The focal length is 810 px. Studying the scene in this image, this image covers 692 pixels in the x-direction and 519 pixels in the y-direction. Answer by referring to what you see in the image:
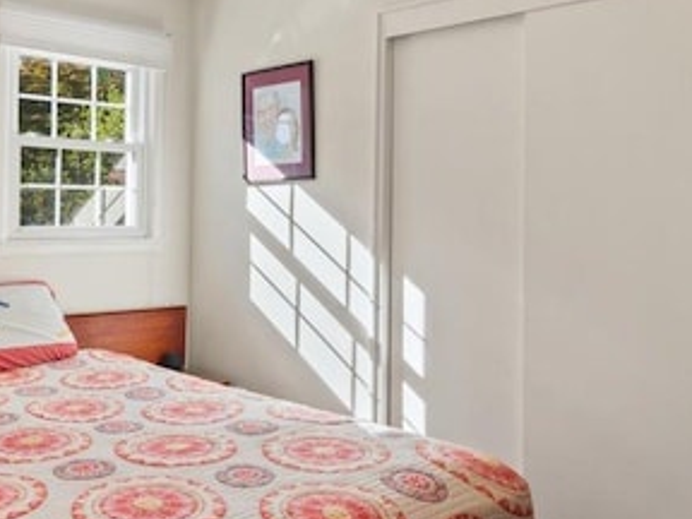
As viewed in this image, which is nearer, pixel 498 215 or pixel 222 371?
pixel 498 215

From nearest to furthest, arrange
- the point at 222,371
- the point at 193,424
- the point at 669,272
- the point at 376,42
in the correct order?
the point at 193,424 < the point at 669,272 < the point at 376,42 < the point at 222,371

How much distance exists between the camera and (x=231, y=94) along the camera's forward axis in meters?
3.91

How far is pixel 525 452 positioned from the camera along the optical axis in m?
3.12

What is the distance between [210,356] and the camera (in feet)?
13.2

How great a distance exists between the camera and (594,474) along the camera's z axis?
9.72 ft

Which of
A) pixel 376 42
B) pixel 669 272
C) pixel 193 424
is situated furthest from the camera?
pixel 376 42

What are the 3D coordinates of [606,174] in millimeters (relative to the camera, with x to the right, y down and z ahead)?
(833, -288, 2884)

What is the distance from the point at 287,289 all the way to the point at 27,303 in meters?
1.18

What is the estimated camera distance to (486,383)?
321 cm

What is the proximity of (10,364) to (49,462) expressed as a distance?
3.67ft

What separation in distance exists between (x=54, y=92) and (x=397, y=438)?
2234 mm

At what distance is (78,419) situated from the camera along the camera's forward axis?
90.2 inches

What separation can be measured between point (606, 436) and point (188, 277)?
6.79ft

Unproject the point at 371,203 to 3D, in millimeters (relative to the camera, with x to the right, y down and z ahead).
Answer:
(88, -237, 3429)

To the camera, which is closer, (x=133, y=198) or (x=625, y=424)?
(x=625, y=424)

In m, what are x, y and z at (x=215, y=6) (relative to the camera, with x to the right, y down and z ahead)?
(-0.66, -1.27, 3.96)

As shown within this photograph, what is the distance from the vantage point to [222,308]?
397 centimetres

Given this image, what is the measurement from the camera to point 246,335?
3.88 meters

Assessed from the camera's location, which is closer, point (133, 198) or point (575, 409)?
point (575, 409)

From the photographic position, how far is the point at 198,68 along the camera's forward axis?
405 cm

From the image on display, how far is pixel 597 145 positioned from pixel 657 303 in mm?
546

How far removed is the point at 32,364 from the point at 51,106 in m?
1.21
